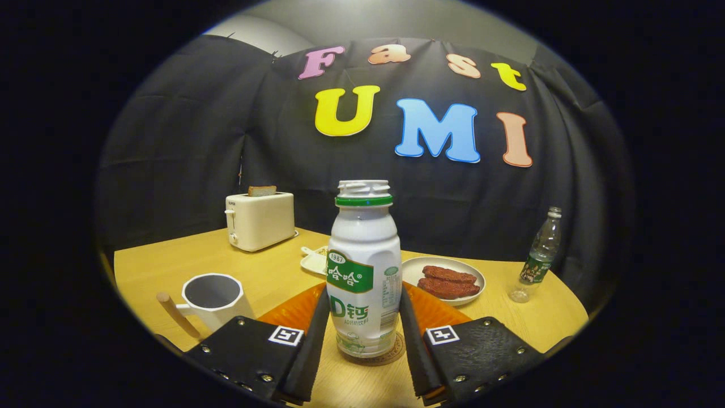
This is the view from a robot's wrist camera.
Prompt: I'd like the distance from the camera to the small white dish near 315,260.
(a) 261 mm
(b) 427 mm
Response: (b) 427 mm

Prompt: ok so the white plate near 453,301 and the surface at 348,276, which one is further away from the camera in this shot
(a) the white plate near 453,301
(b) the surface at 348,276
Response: (a) the white plate near 453,301

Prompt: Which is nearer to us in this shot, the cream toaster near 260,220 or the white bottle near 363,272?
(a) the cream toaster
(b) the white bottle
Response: (b) the white bottle

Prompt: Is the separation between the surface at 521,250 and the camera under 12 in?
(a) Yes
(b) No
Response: (b) No

